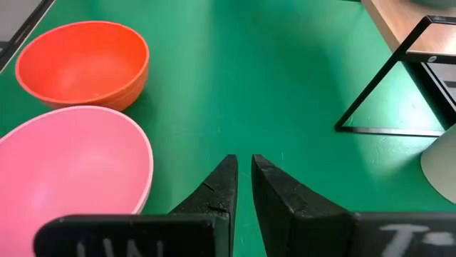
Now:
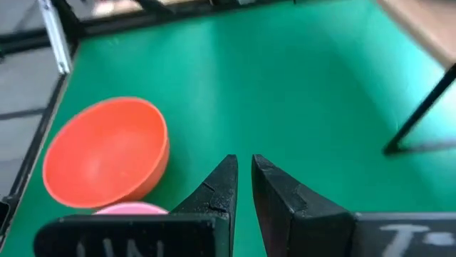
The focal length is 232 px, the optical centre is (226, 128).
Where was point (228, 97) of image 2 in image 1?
[211, 55]
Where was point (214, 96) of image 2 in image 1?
[198, 52]
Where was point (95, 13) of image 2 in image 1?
out of view
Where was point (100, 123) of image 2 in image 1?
[80, 42]
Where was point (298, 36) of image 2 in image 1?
[288, 21]
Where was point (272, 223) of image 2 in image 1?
on the gripper
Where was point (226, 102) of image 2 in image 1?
[208, 59]
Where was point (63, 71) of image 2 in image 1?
out of view
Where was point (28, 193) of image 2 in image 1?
out of view
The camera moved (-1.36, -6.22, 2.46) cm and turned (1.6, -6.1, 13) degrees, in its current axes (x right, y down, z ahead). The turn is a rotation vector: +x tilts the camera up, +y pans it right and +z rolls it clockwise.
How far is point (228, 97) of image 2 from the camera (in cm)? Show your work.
Match in image 1: (211, 55)
Lens distortion: small
Without the rotation = (211, 55) rotated by (-1.6, 6.1, -13) degrees = (220, 65)
Disparity in y = 65 − 97 = -32 px
Pixels from centre = 65 − 128 = -63 px
Depth = (focal length × move down − pixels from centre × move ahead) ÷ disparity = (232 × (-6.22) − (-63) × 2.46) ÷ (-32) = (-1443.04 − (-154.98)) ÷ (-32) = -1288.06 ÷ (-32) = 40.3 cm
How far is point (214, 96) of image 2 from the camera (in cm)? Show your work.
Match in image 1: (198, 52)
Lens distortion: small
Without the rotation = (198, 52) rotated by (-1.6, 6.1, -13) degrees = (207, 65)
Disparity in y = 65 − 96 = -31 px
Pixels from centre = 65 − 128 = -63 px
Depth = (focal length × move down − pixels from centre × move ahead) ÷ disparity = (232 × (-6.22) − (-63) × 2.46) ÷ (-31) = (-1443.04 − (-154.98)) ÷ (-31) = -1288.06 ÷ (-31) = 41.6 cm
